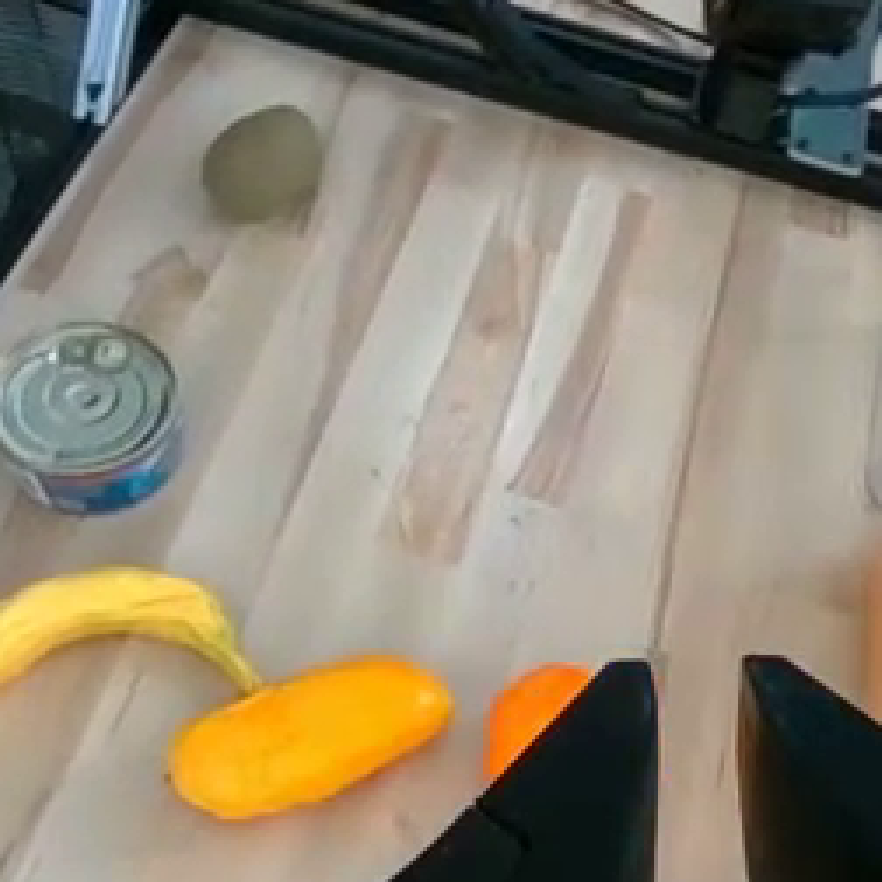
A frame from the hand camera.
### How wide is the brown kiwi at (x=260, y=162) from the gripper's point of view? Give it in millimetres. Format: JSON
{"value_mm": 67}

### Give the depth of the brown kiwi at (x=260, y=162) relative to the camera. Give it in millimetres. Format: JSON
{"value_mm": 621}

